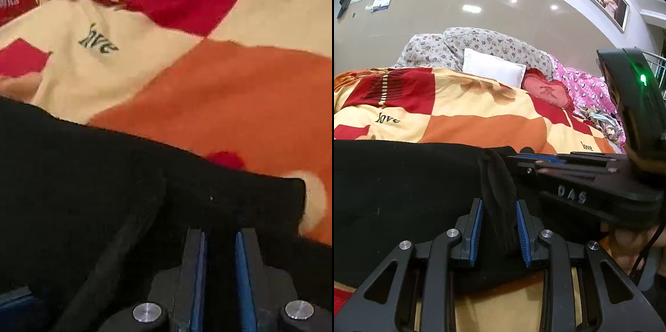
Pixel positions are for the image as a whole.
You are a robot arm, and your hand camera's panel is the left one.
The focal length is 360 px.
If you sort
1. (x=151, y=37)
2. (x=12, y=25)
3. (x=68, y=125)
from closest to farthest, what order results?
(x=68, y=125) < (x=151, y=37) < (x=12, y=25)

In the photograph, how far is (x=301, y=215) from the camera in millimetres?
144

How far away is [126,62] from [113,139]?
10.6 cm

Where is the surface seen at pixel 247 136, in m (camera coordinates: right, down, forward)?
(0.044, -0.016, 0.189)

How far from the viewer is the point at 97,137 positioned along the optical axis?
0.559 feet

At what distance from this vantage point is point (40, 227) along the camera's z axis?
0.147 meters

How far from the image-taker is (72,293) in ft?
0.431

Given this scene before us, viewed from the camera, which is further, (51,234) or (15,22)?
(15,22)

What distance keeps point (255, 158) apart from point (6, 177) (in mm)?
127

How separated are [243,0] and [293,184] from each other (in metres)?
0.204

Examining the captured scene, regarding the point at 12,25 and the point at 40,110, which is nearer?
the point at 40,110

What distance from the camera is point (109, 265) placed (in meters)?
0.125

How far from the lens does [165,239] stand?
136mm

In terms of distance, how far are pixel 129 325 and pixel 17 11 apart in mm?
1759

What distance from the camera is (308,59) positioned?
8.61 inches

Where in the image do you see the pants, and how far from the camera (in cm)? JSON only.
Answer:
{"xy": [7, 181], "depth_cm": 16.3}

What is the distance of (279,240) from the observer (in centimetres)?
13.2

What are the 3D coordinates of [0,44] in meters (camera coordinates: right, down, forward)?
(-0.169, -0.118, 0.316)
